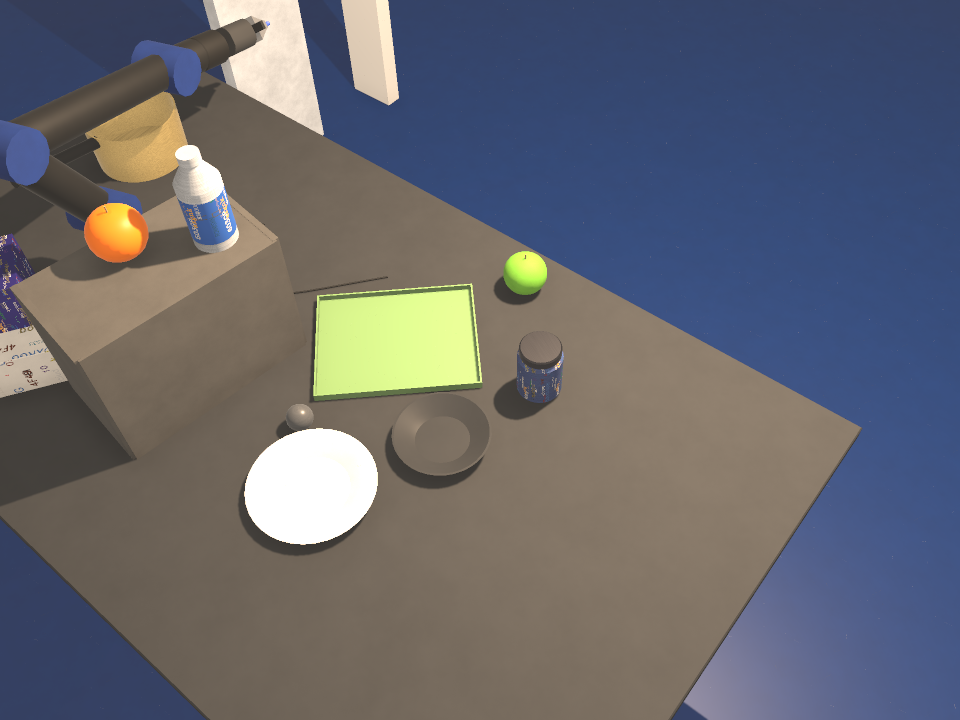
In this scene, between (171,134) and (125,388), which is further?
(171,134)

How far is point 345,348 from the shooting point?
143.5cm

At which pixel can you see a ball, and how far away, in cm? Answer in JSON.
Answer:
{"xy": [299, 417], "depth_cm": 131.6}

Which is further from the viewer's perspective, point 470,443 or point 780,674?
point 780,674

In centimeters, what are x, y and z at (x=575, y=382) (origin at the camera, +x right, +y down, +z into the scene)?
(14.4, 3.4, 138.7)

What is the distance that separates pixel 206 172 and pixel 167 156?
22.65 inches

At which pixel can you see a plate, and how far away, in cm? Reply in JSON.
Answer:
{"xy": [311, 486], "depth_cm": 128.2}

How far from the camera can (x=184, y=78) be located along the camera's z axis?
4.950 ft

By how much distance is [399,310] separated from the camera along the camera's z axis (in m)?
1.481

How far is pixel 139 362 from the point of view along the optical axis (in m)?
1.215

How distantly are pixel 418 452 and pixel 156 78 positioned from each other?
73.4cm

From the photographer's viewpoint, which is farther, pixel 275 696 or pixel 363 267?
pixel 363 267

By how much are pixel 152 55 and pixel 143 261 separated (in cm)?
43.5

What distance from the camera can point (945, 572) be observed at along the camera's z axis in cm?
209.0

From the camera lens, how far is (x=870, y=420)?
7.709 ft

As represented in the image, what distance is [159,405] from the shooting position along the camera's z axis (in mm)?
1289

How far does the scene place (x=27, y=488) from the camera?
1.296 metres

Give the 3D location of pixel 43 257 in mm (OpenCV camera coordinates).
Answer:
(-753, -177, 1580)

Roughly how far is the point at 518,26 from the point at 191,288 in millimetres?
2622
